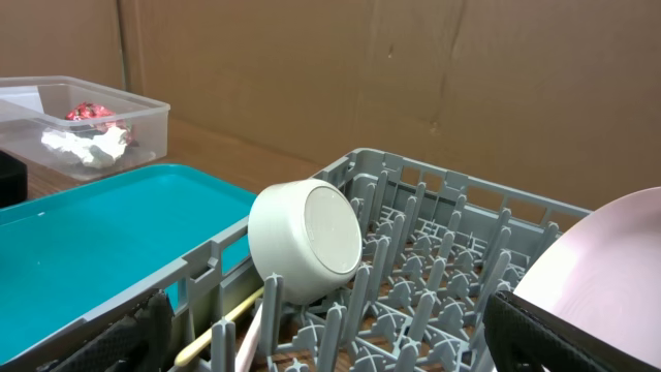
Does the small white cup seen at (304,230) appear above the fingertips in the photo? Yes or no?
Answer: yes
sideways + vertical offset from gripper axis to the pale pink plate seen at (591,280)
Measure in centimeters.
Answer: right 21 centimeters, down 11 centimeters
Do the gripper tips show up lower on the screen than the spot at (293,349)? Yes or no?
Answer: no
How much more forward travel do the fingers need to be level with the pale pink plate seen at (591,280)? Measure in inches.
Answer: approximately 6 inches
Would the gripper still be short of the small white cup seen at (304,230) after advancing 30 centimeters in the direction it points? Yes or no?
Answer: no
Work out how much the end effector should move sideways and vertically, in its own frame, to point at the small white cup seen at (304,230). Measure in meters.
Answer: left 0.02 meters, down 0.07 meters
